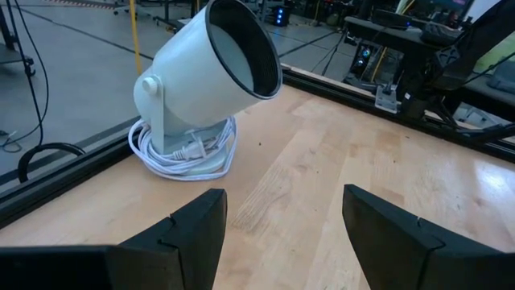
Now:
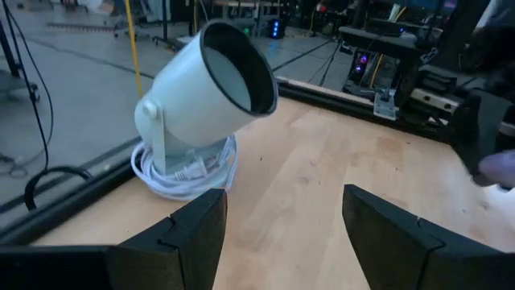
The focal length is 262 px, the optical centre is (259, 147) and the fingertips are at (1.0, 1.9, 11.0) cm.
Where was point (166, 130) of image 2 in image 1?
[166, 108]
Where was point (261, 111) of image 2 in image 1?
[264, 93]
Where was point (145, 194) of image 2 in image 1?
[141, 172]
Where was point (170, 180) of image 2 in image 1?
[168, 159]
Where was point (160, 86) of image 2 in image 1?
[162, 62]
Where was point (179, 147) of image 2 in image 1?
[178, 126]
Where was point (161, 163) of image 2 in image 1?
[159, 142]
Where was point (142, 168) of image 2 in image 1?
[139, 146]
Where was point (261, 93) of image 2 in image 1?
[264, 76]
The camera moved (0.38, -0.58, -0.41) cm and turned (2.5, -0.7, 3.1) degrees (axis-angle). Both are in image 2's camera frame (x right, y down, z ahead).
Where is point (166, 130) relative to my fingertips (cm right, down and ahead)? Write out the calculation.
Same point in image 1: (166, 108)
Lens distortion: small
Corrected for the turn = (166, 108) rotated by (-2.5, 0.7, -3.1) degrees = (168, 125)
Shift in y = 125 - 130 = -5 px, too small to triangulate
Depth by eye ≈ 28.1 cm
Right of the camera = (x - centre x) * depth / focal length = (166 - 259) * 28.1 / 262 = -10.0 cm
Down from the camera = (y - centre y) * depth / focal length = (130 - 147) * 28.1 / 262 = -1.8 cm
From the fingertips = (right, down, depth) - fingertips = (-10.0, -1.8, 28.1) - (1.0, 1.9, 11.0) = (-11.0, -3.7, 17.1) cm
Would closing now pinch that exact spot? no
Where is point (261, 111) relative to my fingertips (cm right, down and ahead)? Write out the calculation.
Same point in image 1: (264, 93)
Lens distortion: small
Corrected for the turn = (264, 93) rotated by (-2.5, 0.7, -3.1) degrees = (265, 105)
Shift in y = 105 - 111 = -6 px, too small to triangulate
Depth by eye ≈ 29.0 cm
Right of the camera = (x - centre x) * depth / focal length = (261 - 259) * 29.0 / 262 = 0.2 cm
Down from the camera = (y - centre y) * depth / focal length = (111 - 147) * 29.0 / 262 = -4.0 cm
From the fingertips = (right, down, depth) - fingertips = (0.2, -4.0, 29.0) - (1.0, 1.9, 11.0) = (-0.8, -5.9, 18.0) cm
Would closing now pinch that exact spot? no
